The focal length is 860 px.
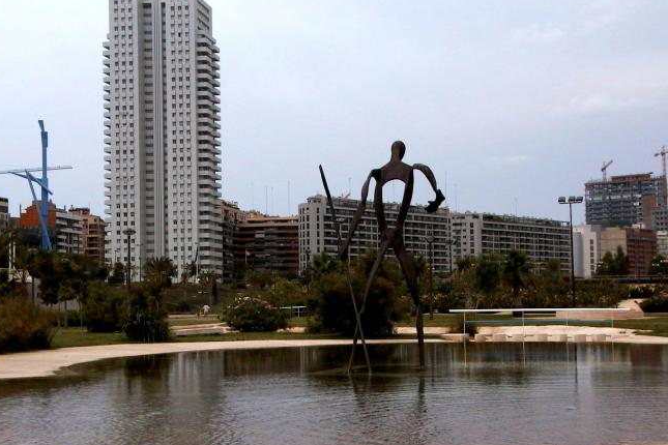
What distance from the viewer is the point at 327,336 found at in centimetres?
3389

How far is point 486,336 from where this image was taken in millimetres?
30940

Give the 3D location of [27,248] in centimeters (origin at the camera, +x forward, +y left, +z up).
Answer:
(5560, 1970, -170)

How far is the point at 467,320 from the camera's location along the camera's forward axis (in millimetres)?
38252

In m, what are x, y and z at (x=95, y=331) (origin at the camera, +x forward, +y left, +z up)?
(40.19, 11.06, -5.08)

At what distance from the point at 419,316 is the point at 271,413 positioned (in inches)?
229

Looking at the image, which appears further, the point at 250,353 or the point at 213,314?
the point at 213,314

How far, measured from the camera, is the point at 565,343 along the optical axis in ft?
95.5

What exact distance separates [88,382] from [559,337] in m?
19.2

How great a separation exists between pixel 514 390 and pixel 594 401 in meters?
1.83

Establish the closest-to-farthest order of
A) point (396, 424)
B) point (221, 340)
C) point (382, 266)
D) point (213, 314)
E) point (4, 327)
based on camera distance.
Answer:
1. point (396, 424)
2. point (4, 327)
3. point (221, 340)
4. point (382, 266)
5. point (213, 314)

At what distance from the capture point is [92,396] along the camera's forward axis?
1441 centimetres

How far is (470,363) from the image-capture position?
2032 centimetres

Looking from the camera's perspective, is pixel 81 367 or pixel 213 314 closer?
pixel 81 367

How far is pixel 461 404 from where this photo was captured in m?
12.8

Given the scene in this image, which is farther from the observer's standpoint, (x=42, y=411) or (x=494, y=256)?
(x=494, y=256)

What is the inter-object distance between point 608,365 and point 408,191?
6.34 m

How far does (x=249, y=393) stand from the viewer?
48.3 feet

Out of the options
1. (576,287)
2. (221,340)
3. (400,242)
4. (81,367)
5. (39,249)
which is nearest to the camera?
(400,242)

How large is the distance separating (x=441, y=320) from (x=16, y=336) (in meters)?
26.7

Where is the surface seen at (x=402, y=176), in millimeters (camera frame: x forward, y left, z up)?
(17073, -1351, 910)

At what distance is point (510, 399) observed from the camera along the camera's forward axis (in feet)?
43.5

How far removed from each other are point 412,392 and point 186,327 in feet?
100.0
